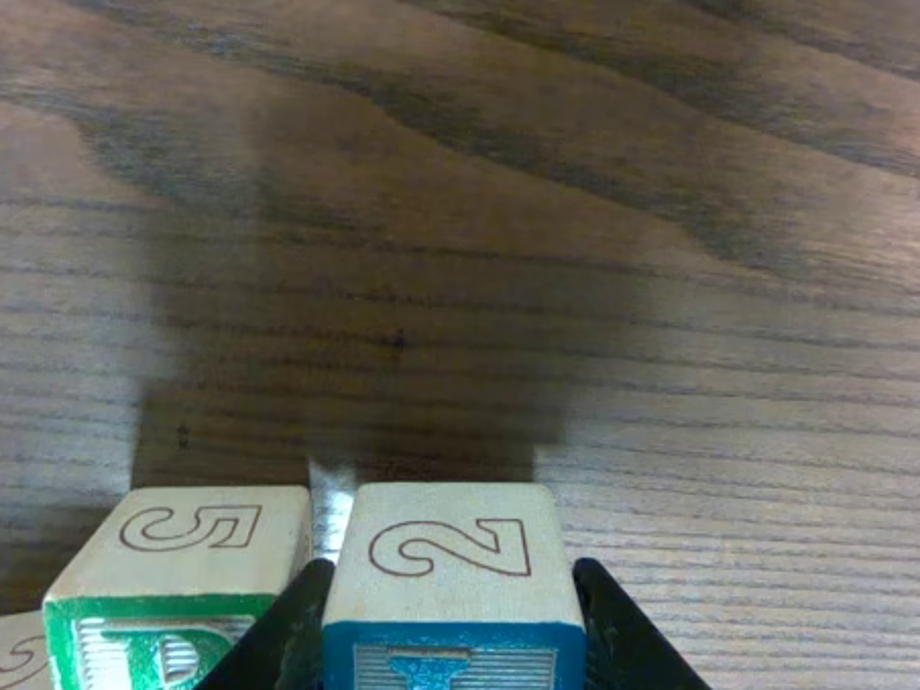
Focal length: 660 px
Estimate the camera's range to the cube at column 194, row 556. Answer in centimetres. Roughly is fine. 9
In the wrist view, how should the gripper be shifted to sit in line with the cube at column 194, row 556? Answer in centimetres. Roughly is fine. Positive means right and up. -3, +1
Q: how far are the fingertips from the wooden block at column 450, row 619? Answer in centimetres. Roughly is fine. 2
